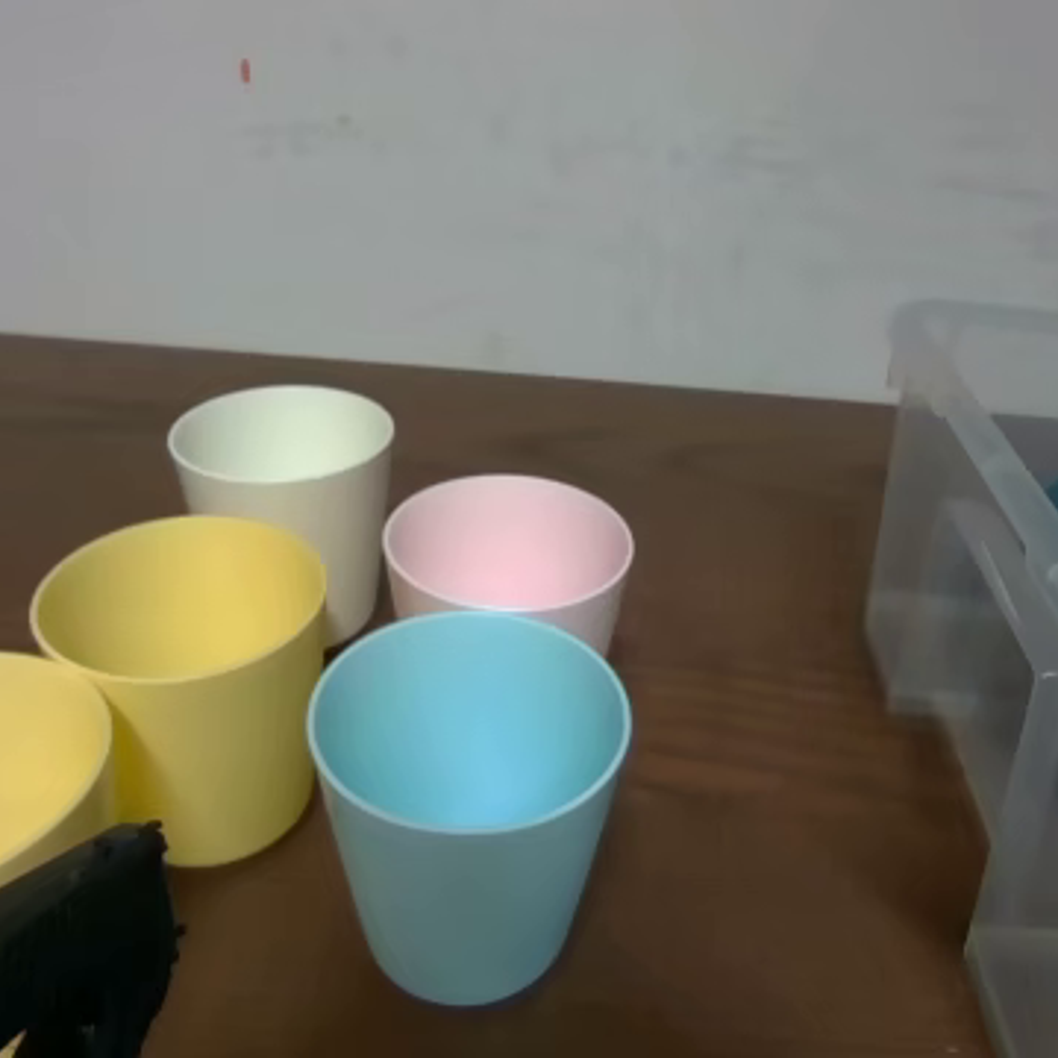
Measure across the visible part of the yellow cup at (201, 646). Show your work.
Actual span ~ 10.6 cm
Edges: (141, 524), (290, 824)
Span in pixels = sqrt((290 - 141)**2 + (824 - 524)**2) = 335 px
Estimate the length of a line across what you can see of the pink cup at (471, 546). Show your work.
Actual span ~ 8.5 cm
Edges: (387, 532), (624, 574)
Span in pixels = sqrt((624 - 387)**2 + (574 - 532)**2) = 241 px
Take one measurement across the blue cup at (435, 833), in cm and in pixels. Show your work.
Actual span ~ 10.1 cm
Edges: (391, 979), (503, 614)
Span in pixels = sqrt((503 - 391)**2 + (979 - 614)**2) = 382 px
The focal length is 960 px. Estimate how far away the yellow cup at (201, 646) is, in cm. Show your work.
Depth = focal length * actual span / span in pixels = 960 * 10.6 / 335 = 30.4 cm
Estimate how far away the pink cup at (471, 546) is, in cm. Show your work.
Depth = focal length * actual span / span in pixels = 960 * 8.5 / 241 = 33.9 cm
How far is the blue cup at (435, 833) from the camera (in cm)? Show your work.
Depth = focal length * actual span / span in pixels = 960 * 10.1 / 382 = 25.4 cm
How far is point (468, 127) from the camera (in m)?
0.53
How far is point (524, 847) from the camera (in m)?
0.21
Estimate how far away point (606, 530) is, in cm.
35.0
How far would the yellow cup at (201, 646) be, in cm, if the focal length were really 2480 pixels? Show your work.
Depth = focal length * actual span / span in pixels = 2480 * 10.6 / 335 = 78.5 cm
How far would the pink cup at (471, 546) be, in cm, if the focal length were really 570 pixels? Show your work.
Depth = focal length * actual span / span in pixels = 570 * 8.5 / 241 = 20.1 cm
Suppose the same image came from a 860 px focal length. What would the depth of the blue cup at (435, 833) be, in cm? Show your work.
Depth = focal length * actual span / span in pixels = 860 * 10.1 / 382 = 22.7 cm
